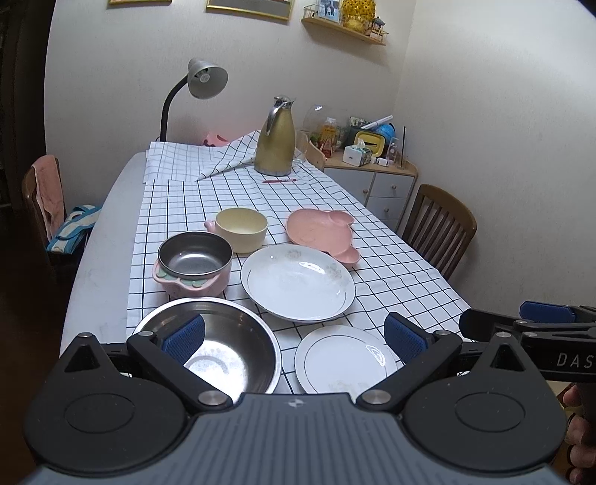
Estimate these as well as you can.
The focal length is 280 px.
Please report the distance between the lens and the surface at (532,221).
roughly 80.4 centimeters
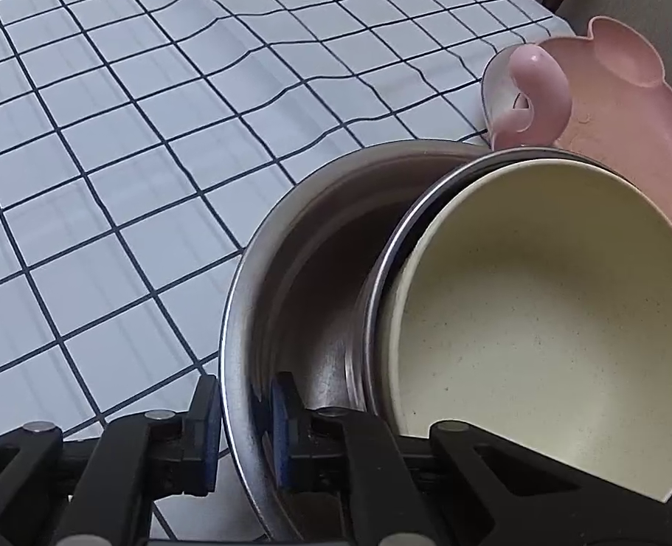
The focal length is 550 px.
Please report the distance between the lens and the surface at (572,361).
roughly 16.9 centimeters
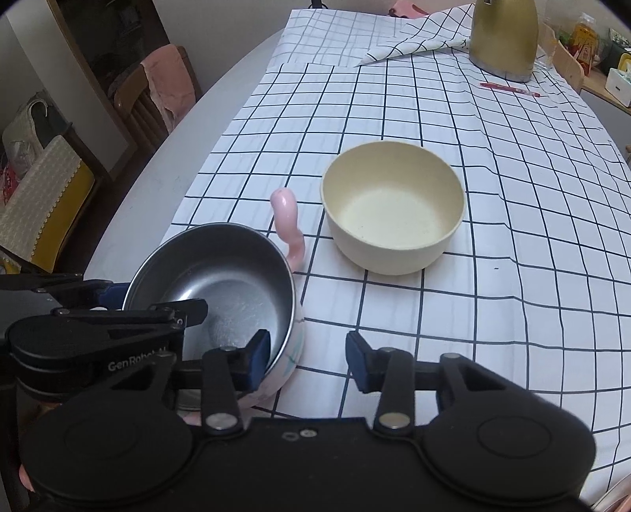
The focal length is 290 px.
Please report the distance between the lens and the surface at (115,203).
roughly 148.1 centimeters
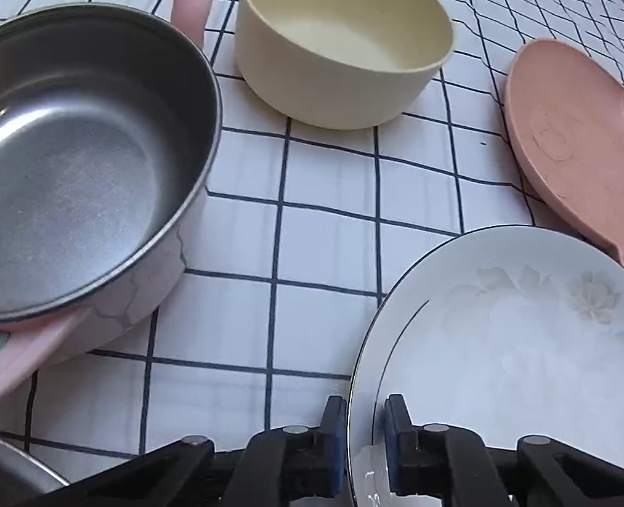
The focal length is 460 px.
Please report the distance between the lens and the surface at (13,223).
roughly 14.5 centimeters
